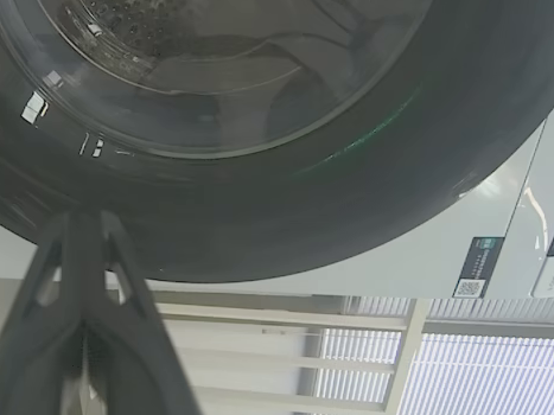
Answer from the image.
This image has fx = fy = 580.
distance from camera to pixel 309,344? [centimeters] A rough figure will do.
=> 176 cm
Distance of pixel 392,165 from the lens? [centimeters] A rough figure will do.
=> 40 cm
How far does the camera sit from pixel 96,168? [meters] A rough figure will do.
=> 0.39 m
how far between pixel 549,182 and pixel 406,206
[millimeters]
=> 117 mm
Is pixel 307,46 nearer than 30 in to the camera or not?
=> yes
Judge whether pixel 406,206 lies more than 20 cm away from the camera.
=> yes
